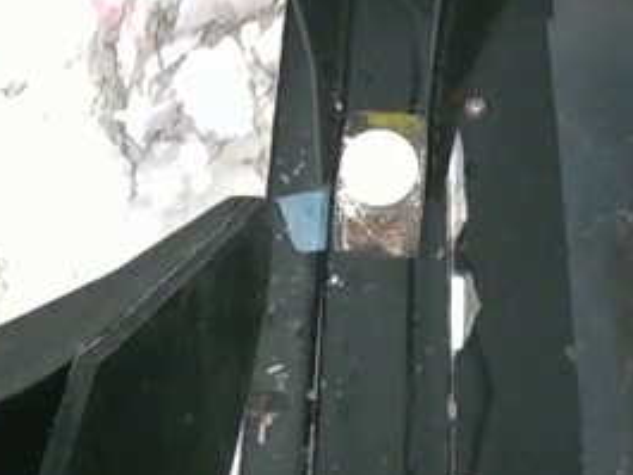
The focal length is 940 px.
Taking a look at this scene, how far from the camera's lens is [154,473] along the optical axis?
0.08 meters

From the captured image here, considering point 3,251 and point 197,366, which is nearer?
point 197,366

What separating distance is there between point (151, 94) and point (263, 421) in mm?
376

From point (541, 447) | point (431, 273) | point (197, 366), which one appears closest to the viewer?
point (197, 366)

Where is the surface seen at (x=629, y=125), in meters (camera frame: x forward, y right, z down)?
(0.511, 0.178, -0.063)

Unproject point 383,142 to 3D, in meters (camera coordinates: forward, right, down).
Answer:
(0.189, 0.014, -0.019)

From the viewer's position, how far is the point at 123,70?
481mm

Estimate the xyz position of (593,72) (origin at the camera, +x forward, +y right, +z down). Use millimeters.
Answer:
(522, 160, -95)

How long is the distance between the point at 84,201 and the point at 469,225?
0.18 metres

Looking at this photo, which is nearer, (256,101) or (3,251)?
(3,251)

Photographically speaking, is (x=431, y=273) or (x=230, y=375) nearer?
(x=230, y=375)

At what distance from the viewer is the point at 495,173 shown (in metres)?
0.49

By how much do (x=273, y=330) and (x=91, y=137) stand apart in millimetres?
359

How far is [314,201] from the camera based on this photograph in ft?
1.54

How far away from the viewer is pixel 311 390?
1.440 ft

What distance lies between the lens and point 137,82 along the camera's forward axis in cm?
48.0

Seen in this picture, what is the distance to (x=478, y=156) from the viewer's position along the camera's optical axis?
1.603ft

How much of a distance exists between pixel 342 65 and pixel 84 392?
148 mm

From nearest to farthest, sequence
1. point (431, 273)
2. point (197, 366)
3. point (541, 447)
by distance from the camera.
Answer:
point (197, 366) < point (541, 447) < point (431, 273)

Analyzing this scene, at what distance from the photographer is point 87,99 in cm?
47.2

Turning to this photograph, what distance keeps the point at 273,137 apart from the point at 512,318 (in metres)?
0.15

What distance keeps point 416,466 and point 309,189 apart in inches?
5.57

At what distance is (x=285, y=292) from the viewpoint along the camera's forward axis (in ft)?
0.43
